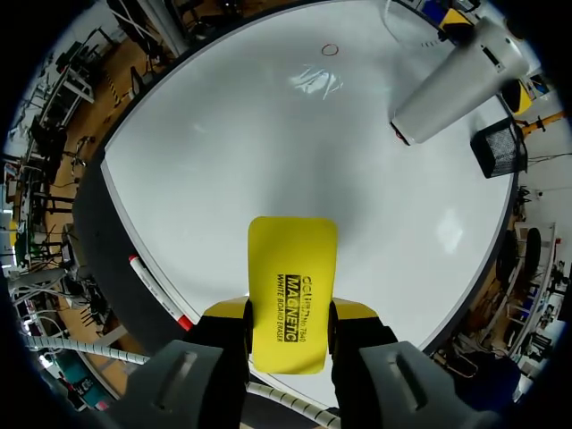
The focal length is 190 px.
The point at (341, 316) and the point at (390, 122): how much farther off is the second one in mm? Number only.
108
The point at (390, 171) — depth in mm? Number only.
186
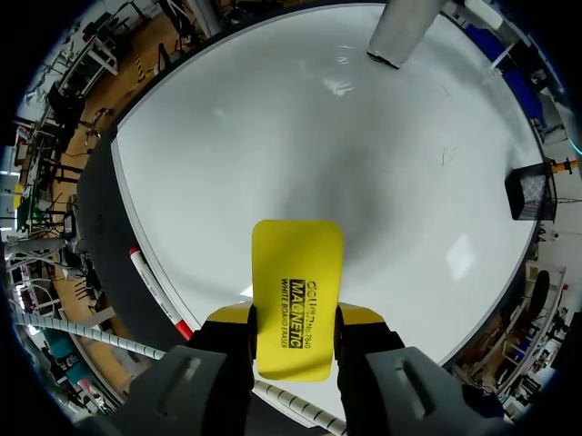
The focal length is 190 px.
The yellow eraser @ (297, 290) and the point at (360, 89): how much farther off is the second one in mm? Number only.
65
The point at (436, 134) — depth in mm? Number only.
163
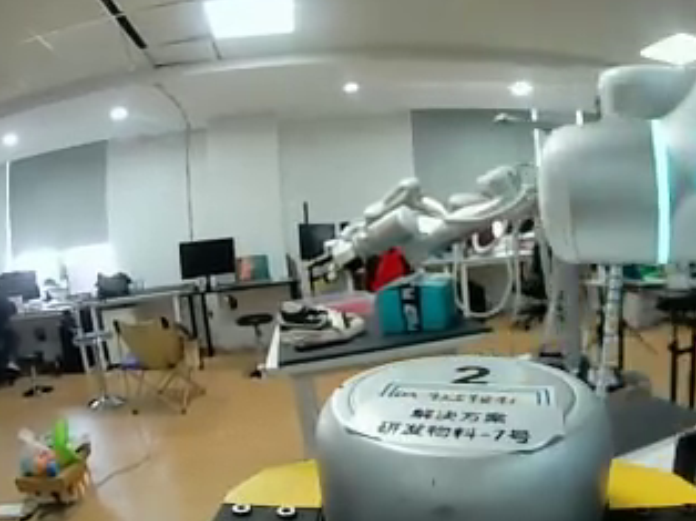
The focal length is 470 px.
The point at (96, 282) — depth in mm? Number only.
4757
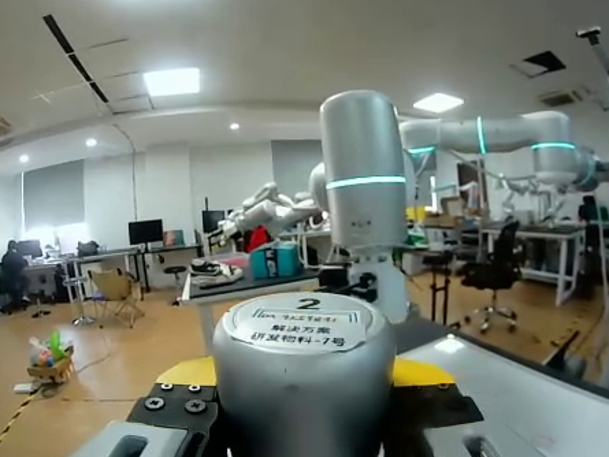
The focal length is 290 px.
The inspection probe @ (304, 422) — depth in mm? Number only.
59
